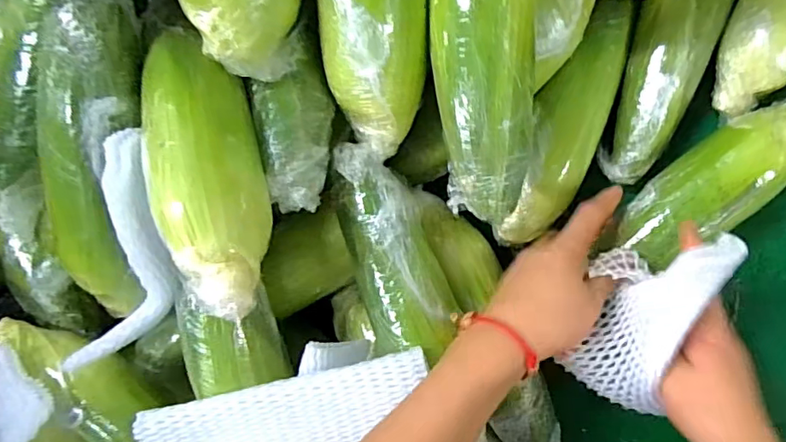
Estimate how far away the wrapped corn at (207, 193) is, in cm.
30.3
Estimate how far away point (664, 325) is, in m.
0.320
